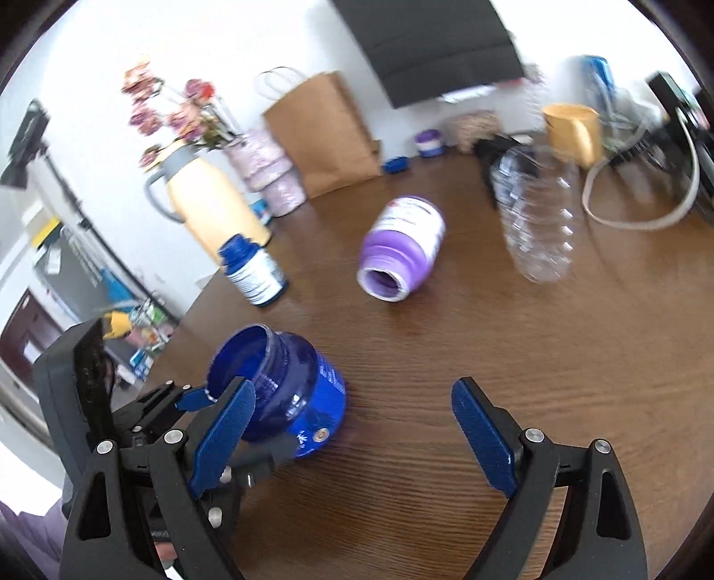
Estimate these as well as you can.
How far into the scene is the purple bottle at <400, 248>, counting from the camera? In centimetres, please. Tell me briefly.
The purple bottle at <400, 248> appears at a camera distance of 21.7 cm.

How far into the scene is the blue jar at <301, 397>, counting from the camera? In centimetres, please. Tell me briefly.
The blue jar at <301, 397> appears at a camera distance of 15.1 cm.

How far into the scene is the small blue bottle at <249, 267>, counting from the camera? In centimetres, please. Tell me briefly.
The small blue bottle at <249, 267> appears at a camera distance of 33.1 cm.

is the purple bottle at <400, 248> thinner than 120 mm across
Yes.

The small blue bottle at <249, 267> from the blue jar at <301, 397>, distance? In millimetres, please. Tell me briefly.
Straight-line distance, the small blue bottle at <249, 267> to the blue jar at <301, 397>: 230 mm.

